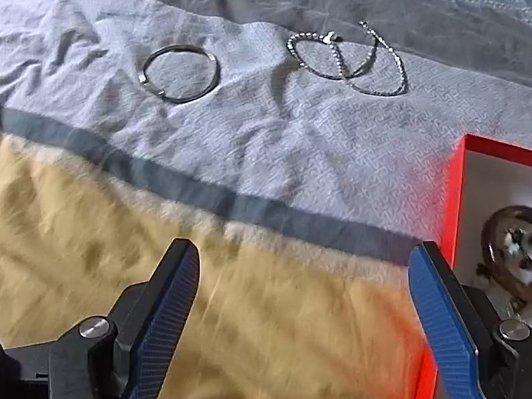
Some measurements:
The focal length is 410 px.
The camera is 0.239 m above the bed.
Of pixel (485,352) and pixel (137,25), pixel (485,352) is higher.
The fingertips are 0.116 m off the bed.
